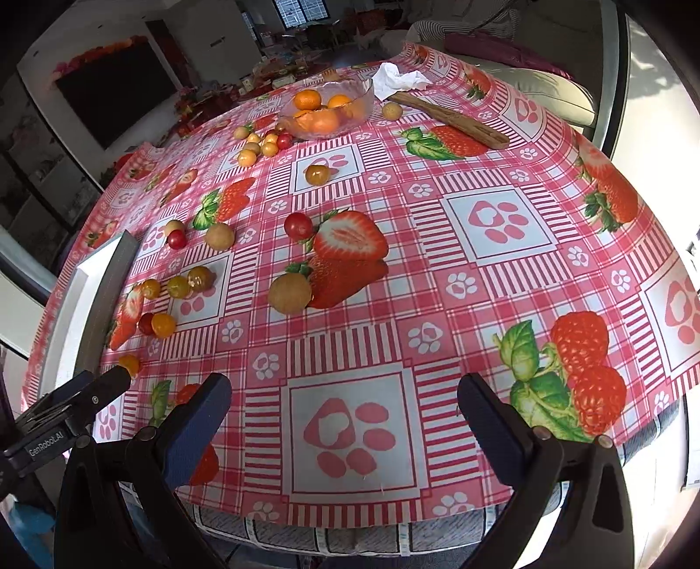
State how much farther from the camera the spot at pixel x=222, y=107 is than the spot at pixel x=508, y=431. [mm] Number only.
2649
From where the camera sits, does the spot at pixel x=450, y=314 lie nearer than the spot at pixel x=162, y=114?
yes
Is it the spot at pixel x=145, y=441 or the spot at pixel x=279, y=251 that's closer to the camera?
spot at pixel x=145, y=441
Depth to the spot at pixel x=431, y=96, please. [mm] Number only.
302
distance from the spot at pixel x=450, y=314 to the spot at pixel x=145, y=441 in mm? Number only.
154
